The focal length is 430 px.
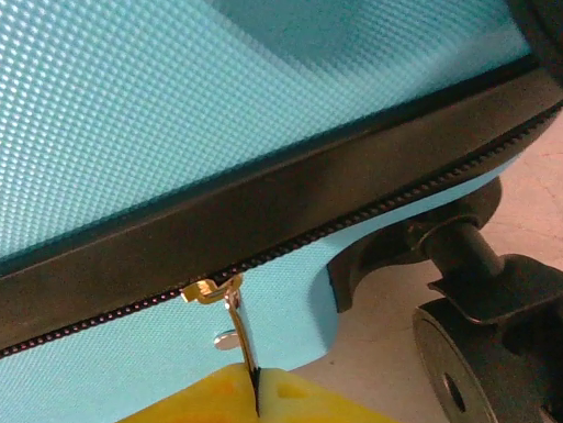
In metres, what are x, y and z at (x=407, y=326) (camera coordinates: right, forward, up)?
(0.053, 0.182, -0.048)

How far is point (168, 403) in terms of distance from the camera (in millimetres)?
72

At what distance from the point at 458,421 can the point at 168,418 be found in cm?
11.6

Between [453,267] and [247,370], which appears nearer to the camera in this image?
[247,370]

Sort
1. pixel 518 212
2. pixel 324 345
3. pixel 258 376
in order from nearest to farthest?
pixel 258 376 < pixel 324 345 < pixel 518 212

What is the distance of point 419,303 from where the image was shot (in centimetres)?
18.7

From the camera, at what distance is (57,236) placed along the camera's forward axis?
82 millimetres

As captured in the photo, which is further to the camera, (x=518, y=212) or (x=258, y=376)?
(x=518, y=212)

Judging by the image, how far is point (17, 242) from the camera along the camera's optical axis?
0.079 meters

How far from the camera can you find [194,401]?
73mm

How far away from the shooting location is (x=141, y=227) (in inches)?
3.34

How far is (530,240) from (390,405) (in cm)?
9.5

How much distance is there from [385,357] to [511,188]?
10.2cm

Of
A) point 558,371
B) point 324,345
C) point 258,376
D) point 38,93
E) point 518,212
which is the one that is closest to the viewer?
point 38,93

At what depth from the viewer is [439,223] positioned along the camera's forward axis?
14.1 centimetres

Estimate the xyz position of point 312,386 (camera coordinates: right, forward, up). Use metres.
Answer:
(0.006, 0.081, -0.033)

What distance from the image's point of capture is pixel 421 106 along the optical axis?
0.091 meters

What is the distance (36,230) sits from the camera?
0.079m

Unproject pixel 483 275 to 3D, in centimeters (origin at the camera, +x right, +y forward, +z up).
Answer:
(6.0, 13.1, -1.9)
